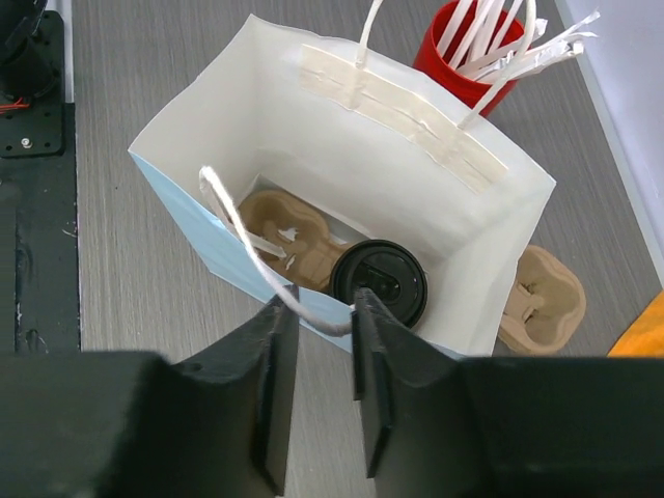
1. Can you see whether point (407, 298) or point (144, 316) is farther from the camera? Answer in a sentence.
Point (144, 316) is the more distant one.
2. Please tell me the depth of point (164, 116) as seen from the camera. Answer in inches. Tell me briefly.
Maybe 8.4 inches.
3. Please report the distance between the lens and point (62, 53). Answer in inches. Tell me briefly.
Around 19.6 inches.
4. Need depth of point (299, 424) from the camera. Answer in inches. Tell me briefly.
16.7 inches.
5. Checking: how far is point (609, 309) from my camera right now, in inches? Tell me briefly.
Roughly 19.9 inches from the viewpoint.
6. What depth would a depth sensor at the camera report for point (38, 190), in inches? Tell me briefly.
Close to 17.8 inches.
